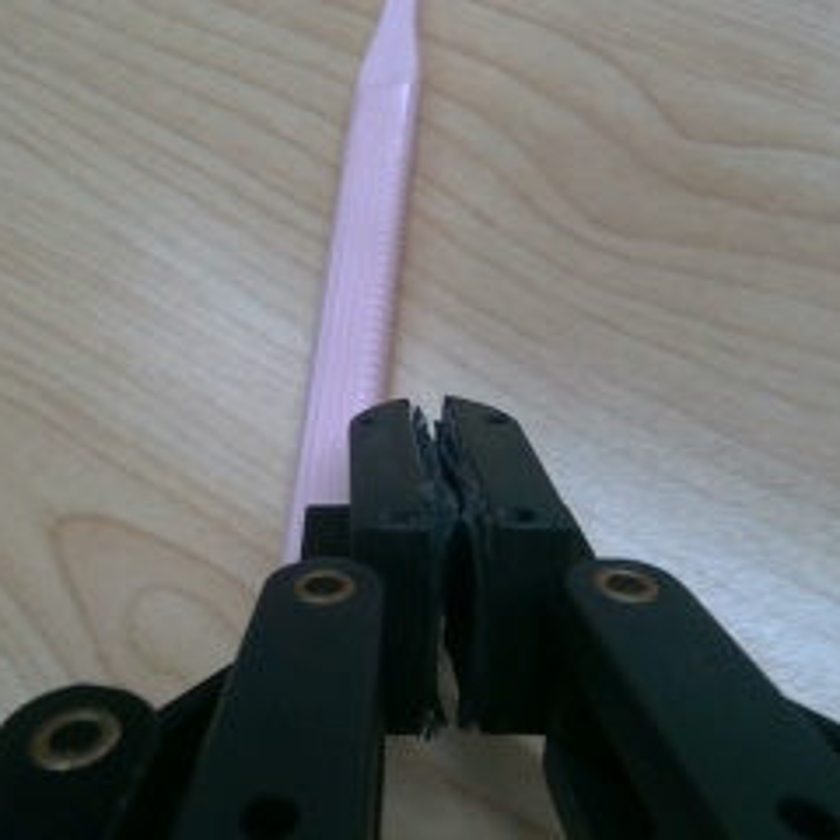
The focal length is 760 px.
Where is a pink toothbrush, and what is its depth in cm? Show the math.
Position in the image: (351, 351)
Edge pixels: (329, 278), (394, 288)
Apparent size = sqrt((394 - 329)^2 + (288 - 278)^2) = 66 px
True size: about 1.2 cm
Depth = focal length * true size / apparent size = 760 * 1.2 / 66 = 13.8 cm
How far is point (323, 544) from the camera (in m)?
0.086
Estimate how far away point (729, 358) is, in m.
0.117
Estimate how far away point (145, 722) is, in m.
0.058
